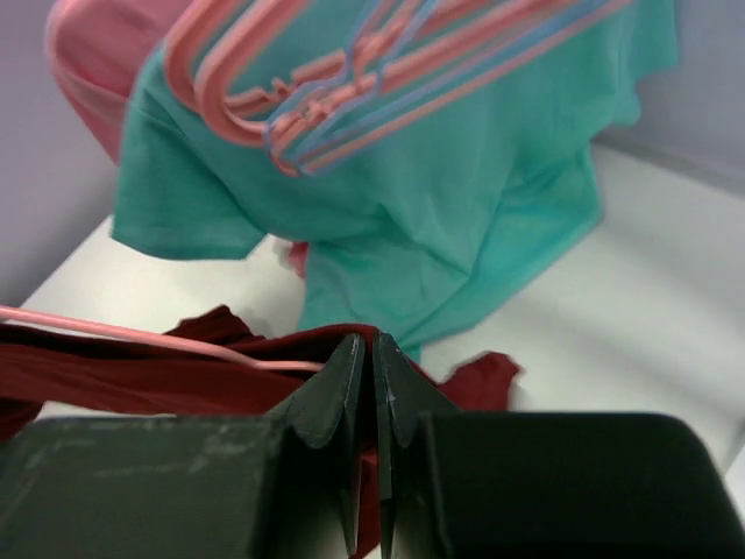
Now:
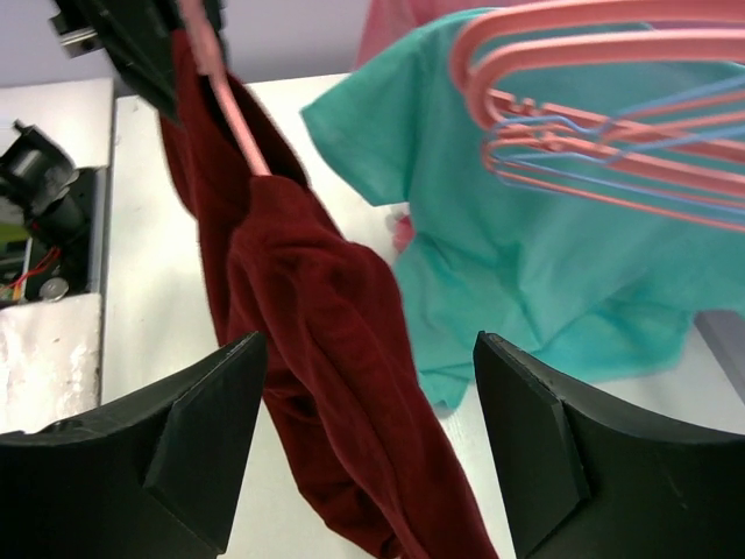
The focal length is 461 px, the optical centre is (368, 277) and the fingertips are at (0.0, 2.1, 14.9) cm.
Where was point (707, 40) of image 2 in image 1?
out of view
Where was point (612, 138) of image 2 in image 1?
[362, 65]
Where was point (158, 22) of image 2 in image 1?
out of view
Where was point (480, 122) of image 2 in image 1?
[247, 138]
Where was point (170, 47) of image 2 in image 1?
out of view
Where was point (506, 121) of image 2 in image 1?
[269, 122]
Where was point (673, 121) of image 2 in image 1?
[396, 10]
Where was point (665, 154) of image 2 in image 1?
[417, 44]
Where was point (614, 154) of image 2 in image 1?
[374, 80]
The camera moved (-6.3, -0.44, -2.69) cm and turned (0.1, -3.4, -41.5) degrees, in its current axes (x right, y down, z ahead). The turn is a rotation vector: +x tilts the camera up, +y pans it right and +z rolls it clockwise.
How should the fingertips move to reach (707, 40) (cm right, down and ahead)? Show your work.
Same point in image 1: out of view, so can't triangulate
Depth ≈ 24.5 cm
Right of the camera ≈ 18.3 cm
Down from the camera ≈ -12.8 cm
From the fingertips = (right, down, depth) - fingertips = (18.3, -12.8, 24.5) - (0.0, 2.1, 14.9) = (18.3, -14.9, 9.6) cm
Would the fingertips close on that exact spot? no
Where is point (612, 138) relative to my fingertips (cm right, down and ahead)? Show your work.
Same point in image 1: (362, 65)
Lens distortion: small
Corrected for the turn = (362, 65) rotated by (-0.1, 3.4, 41.5) degrees = (530, 123)
Disparity in x = 530 - 612 = -82 px
Pixels from centre = 530 - 368 = 162 px
Depth = (focal length * move right - pixels from centre * move ahead) / disparity = (461 * (-6.3) - 162 * (-2.69)) / (-82) = (-2904.3 - (-435.78)) / (-82) = -2468.52 / (-82) = 30.1 cm
Right of the camera ≈ 16.2 cm
Down from the camera ≈ -9.2 cm
From the fingertips = (right, down, depth) - fingertips = (16.2, -9.2, 30.1) - (0.0, 2.1, 14.9) = (16.2, -11.3, 15.2) cm
Would the fingertips close on that exact spot? no
